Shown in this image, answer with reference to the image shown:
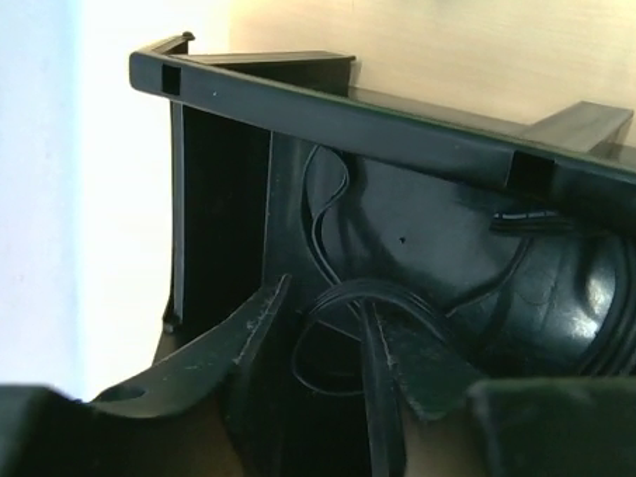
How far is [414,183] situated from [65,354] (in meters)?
0.271

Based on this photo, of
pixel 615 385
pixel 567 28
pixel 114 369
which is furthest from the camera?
pixel 114 369

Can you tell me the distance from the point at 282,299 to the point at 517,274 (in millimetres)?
85

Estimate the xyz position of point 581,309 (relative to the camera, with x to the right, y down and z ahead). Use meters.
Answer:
(0.082, 0.022, 0.166)

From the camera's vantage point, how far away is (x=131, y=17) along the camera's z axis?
0.251m

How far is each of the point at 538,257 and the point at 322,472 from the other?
9.3cm

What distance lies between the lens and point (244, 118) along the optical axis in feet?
0.408

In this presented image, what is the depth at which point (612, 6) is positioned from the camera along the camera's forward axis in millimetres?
141

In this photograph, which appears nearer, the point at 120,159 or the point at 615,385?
the point at 615,385

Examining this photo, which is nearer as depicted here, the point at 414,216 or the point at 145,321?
the point at 414,216

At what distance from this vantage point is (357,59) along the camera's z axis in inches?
7.51

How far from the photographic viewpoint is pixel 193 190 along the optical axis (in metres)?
0.199

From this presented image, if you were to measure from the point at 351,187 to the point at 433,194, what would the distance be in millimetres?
33

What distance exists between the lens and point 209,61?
0.455 ft

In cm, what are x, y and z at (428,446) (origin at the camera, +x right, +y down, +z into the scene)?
(1.0, 1.8, 4.8)

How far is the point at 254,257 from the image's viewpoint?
0.780 ft

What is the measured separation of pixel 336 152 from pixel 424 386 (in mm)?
140

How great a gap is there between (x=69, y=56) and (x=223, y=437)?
260 mm

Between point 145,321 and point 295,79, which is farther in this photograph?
point 145,321

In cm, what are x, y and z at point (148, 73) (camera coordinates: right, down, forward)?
(-4.2, -4.1, 13.9)

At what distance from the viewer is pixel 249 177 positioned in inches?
8.61

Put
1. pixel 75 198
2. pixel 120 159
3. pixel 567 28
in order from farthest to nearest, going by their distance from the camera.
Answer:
pixel 75 198
pixel 120 159
pixel 567 28

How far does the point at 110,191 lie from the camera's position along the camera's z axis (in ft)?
0.983
